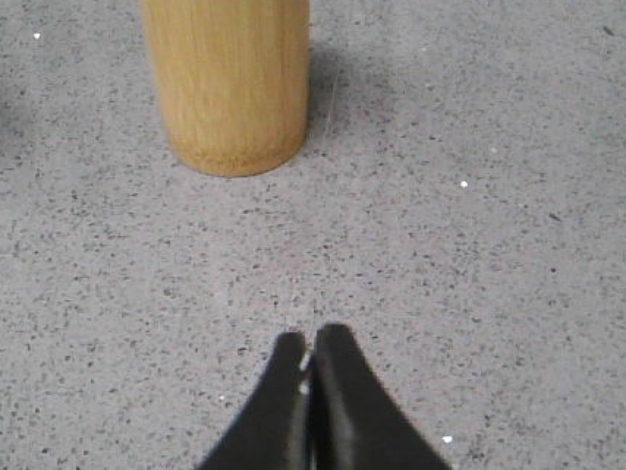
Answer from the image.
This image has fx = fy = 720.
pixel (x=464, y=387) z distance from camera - 31 centimetres
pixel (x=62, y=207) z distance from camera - 36 centimetres
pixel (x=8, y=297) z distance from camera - 33 centimetres
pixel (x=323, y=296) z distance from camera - 33 centimetres
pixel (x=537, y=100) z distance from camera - 42 centimetres
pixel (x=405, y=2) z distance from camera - 49 centimetres
